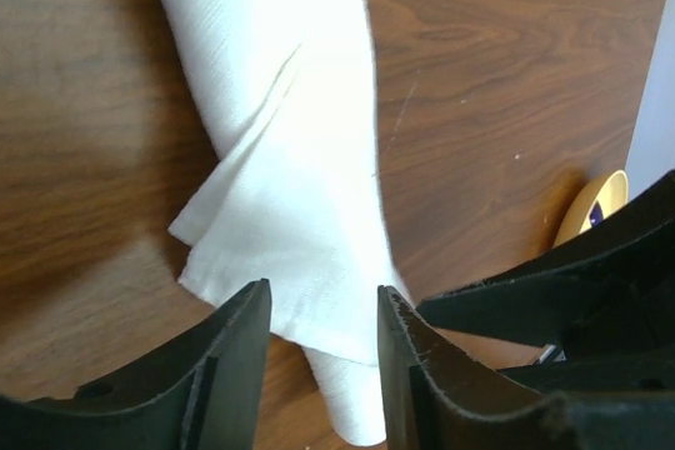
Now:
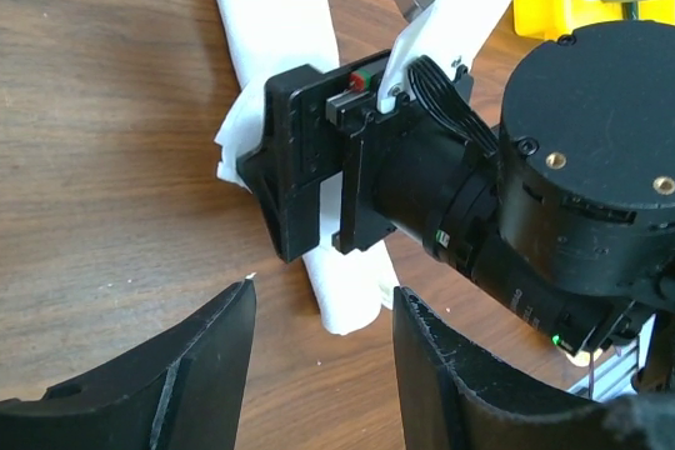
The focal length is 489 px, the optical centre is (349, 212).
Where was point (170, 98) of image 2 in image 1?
[65, 174]
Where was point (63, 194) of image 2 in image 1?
out of view
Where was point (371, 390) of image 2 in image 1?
hidden
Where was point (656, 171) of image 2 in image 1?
out of view
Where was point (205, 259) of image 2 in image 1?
hidden
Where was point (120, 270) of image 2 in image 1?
out of view
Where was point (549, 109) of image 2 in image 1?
out of view
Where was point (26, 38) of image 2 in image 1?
out of view
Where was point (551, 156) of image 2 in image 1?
out of view
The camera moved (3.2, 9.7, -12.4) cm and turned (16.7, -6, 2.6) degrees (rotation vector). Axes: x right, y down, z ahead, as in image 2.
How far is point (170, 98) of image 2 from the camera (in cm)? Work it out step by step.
In image 1: (65, 174)
Lens distortion: small
With the camera's turn undone = (65, 174) rotated by (-16.7, 6, -2.6) degrees = (126, 328)
Parallax in y = 328 − 98 = 230 px
Pixels from centre = 328 − 212 = 116 px
Depth = (focal length × move down − pixels from centre × move ahead) ÷ parallax = (489 × 9.7 − 116 × (-12.4)) ÷ 230 = (4743.3 − (-1438.4)) ÷ 230 = 6181.7 ÷ 230 = 26.9 cm
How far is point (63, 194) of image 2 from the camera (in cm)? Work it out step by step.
In image 1: out of view, so can't triangulate
Estimated depth ≈ 23.4 cm
